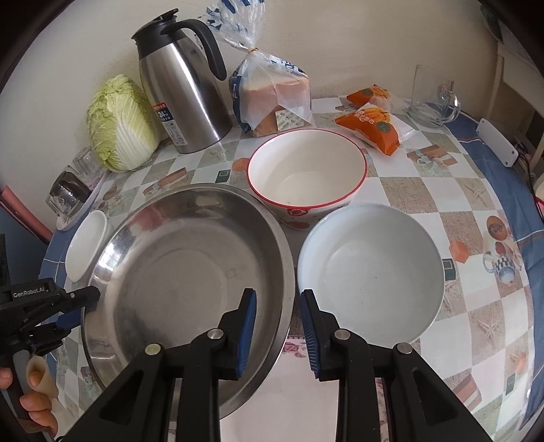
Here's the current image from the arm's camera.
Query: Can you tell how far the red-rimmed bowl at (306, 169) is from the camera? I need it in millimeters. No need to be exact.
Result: 248 mm
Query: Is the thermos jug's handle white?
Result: Black
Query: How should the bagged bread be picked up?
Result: Gently, without squashing it.
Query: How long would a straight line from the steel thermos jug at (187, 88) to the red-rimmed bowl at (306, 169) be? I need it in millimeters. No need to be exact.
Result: 238 mm
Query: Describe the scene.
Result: A table with a patterned cloth holds a large metal basin and several white bowls, one with a red rim. Behind them are a cabbage, a steel thermos jug, a bag of bread and some orange packets. Dark gripper fingers reach in from the bottom, and a hand holds a black device at the left.
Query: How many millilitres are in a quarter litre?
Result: 250 millilitres
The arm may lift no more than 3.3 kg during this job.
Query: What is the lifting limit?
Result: The arm may lift at most 3.3 kg.
